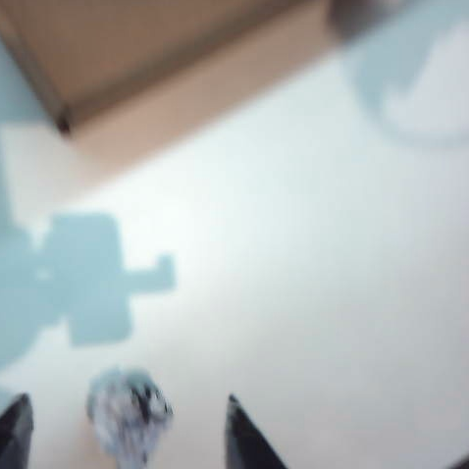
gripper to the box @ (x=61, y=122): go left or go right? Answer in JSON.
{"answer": "left"}
